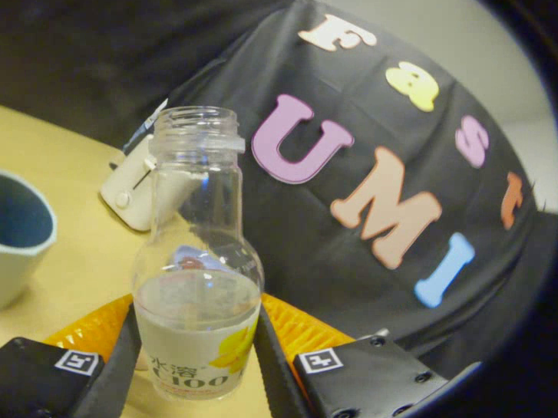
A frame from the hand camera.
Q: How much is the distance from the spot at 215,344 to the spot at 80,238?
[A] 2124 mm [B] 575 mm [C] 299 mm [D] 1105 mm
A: C
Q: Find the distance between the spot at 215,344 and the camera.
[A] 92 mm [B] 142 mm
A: A
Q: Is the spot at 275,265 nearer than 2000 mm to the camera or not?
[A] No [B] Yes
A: B
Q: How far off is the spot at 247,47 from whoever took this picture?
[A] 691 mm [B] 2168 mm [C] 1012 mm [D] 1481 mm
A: C
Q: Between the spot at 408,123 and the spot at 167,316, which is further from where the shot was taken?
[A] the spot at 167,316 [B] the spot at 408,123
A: B
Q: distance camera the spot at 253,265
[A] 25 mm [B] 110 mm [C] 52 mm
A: B
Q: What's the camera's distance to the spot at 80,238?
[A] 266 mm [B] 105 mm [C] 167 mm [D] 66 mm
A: A
